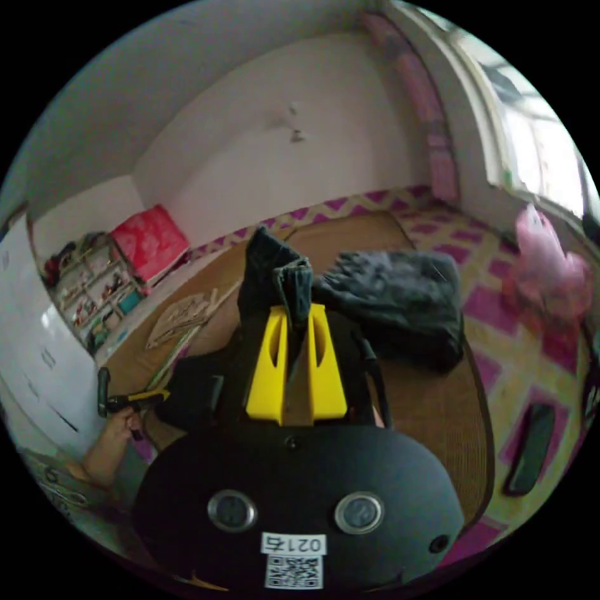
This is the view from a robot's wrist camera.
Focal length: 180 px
Which one is more distant from the lens: the surface at (163, 209) or the surface at (364, 212)? Use a full sentence.
Answer: Between the surface at (163, 209) and the surface at (364, 212), the more distant from the lens is the surface at (163, 209).
Tell me which of the surface at (429, 421) and the surface at (408, 207) is more distant from the lens. Use a full sentence.
Answer: Of the surface at (429, 421) and the surface at (408, 207), the more distant from the viewpoint is the surface at (408, 207).
Where along the depth axis is the surface at (189, 278), counting from the camera? Round it. Use a full sentence.
Answer: From the viewpoint of this photo, the surface at (189, 278) is 1.8m away.
Which one is closer up, the surface at (166, 195) or the surface at (350, 197)? Use a full sentence.
Answer: In the comparison between the surface at (166, 195) and the surface at (350, 197), the closer to the camera is the surface at (350, 197).
